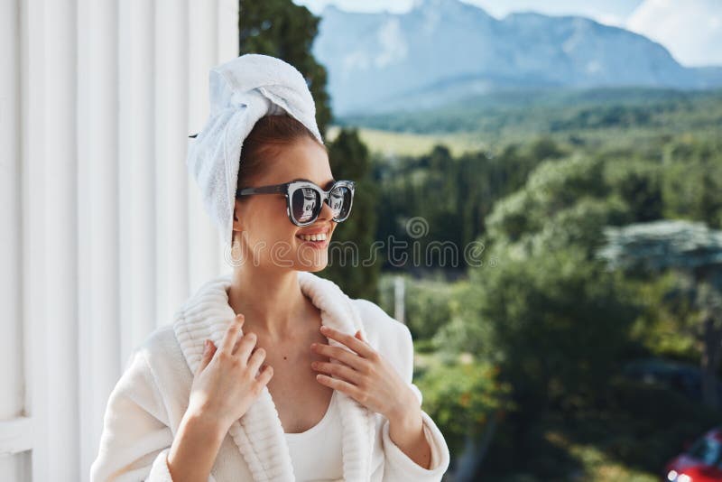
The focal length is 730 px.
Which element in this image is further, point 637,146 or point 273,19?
point 637,146

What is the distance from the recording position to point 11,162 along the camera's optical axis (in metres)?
1.18

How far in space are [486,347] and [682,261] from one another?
2.02 metres

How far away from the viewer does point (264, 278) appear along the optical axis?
1026 mm

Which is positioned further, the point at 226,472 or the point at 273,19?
the point at 273,19

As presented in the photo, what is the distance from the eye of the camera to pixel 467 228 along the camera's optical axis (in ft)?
24.7

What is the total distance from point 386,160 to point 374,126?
429 mm

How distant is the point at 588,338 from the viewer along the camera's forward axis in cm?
712

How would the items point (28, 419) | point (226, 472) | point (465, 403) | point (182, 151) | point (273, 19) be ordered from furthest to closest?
1. point (465, 403)
2. point (273, 19)
3. point (182, 151)
4. point (28, 419)
5. point (226, 472)

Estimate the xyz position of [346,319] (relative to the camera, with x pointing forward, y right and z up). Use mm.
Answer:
(1055, -22, -115)

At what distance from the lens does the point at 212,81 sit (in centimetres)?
100

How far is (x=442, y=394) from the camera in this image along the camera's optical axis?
6.53m

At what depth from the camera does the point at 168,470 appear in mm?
896

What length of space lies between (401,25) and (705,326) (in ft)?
14.7

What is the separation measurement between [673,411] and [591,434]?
82 cm

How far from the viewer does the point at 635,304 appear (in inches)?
275

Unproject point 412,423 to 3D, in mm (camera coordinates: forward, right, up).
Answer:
(1008, 72, -254)

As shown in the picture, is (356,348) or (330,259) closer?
(356,348)

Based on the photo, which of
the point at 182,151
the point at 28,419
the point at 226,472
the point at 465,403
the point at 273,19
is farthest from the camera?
the point at 465,403

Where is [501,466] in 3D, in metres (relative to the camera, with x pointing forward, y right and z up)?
(6.89, 1.33, -2.14)

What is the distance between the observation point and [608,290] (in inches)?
278

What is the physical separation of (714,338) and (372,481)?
21.7 ft

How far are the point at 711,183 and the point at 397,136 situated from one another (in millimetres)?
3070
